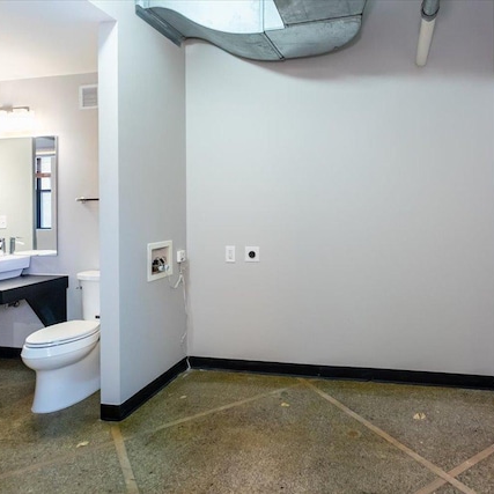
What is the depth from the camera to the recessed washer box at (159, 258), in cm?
277.1
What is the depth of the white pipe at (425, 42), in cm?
250.3
